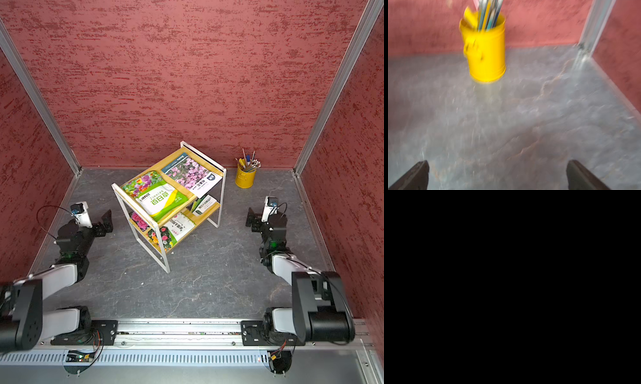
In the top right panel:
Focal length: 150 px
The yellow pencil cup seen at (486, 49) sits 0.226 m from the gripper's fingertips.
